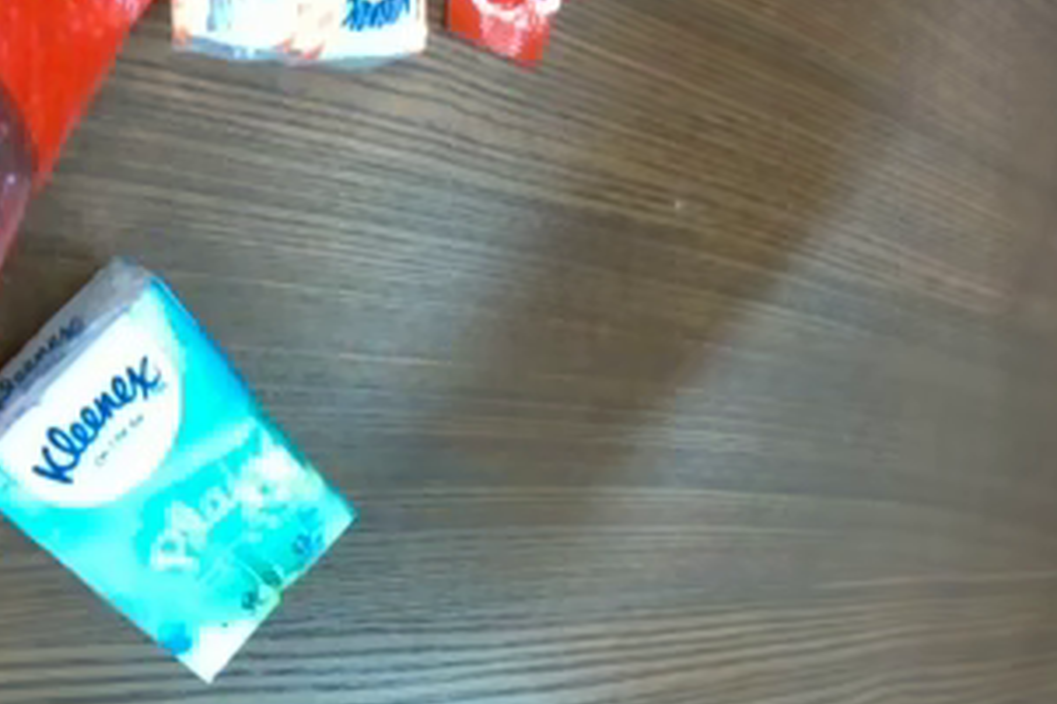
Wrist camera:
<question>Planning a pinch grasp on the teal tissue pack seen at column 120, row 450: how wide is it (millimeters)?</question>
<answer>49 mm</answer>
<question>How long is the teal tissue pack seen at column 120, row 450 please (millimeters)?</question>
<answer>72 mm</answer>
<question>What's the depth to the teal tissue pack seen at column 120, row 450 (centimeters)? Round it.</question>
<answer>21 cm</answer>
